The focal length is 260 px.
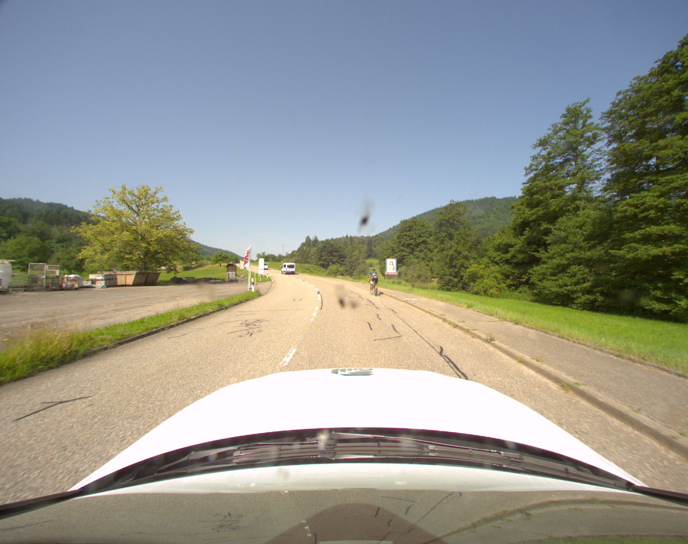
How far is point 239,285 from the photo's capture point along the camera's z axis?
29.0m

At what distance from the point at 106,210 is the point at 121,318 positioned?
23.7 metres

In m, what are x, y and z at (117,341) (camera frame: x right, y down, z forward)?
(-5.27, 1.60, 5.86)

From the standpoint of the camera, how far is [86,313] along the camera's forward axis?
9.81 m

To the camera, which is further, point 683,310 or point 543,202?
point 543,202

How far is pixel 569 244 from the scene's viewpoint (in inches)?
963

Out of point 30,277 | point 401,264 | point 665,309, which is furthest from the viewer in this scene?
point 401,264

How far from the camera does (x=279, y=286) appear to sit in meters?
27.4

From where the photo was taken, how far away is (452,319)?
24.2 feet

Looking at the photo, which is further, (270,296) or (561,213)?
(561,213)

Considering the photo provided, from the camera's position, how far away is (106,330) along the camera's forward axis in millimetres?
6527

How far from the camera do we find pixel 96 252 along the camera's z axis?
23.9m

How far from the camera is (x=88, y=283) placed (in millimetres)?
21947

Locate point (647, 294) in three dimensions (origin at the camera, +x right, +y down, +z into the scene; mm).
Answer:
(21917, 1731, 18873)

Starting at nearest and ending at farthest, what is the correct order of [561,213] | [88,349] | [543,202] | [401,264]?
1. [88,349]
2. [561,213]
3. [543,202]
4. [401,264]

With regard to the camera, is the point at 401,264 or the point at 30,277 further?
the point at 401,264

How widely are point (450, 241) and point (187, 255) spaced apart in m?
43.2

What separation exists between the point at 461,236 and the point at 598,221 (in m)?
24.2

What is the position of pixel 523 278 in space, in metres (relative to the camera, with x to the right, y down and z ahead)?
(25.39, 1.11, 37.52)

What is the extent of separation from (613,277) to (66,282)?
41408mm

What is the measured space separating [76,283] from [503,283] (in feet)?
147

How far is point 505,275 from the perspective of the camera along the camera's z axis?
3617 cm

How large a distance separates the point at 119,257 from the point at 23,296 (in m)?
14.7
